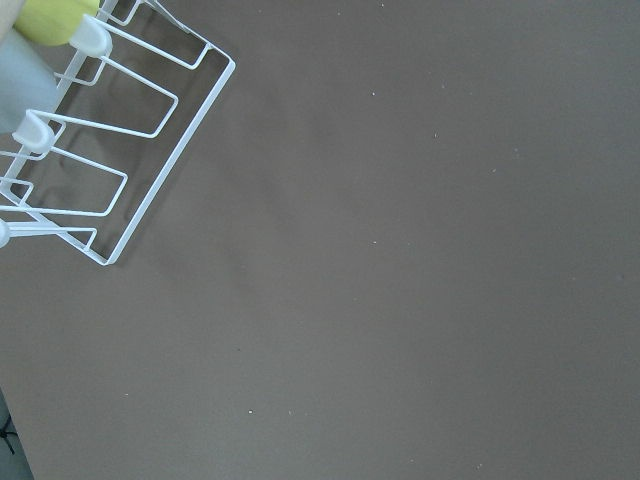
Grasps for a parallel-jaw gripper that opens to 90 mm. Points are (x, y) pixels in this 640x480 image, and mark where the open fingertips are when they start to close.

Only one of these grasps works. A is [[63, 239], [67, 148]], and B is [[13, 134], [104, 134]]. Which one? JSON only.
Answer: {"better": "B", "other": "finger_hits_object"}

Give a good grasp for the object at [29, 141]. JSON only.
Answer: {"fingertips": [[51, 181], [59, 89]]}

